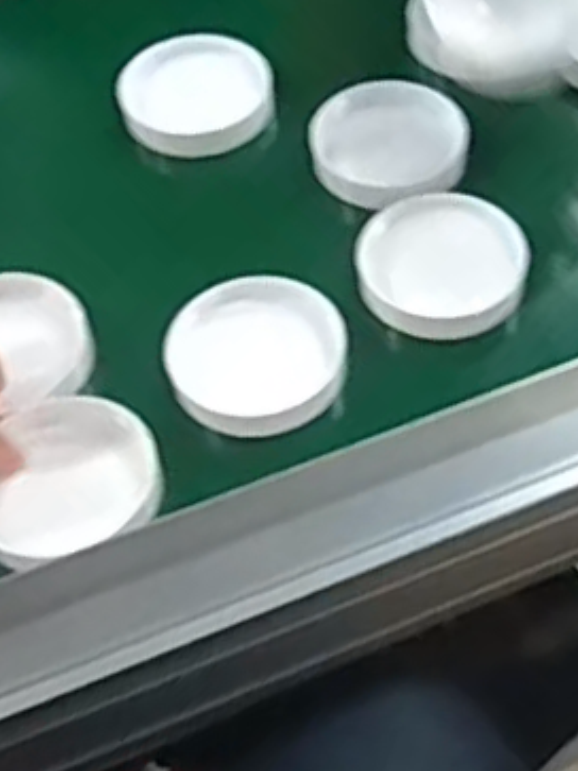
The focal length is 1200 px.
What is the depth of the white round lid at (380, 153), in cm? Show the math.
Opposite edges: (308, 142), (471, 142)
Real size ≈ 8.5 cm
Size in the image = 471 − 308 = 163 px
Distance from the camera = focal length × real size ÷ size in the image = 1200 × 8.5 ÷ 163 = 62.6 cm
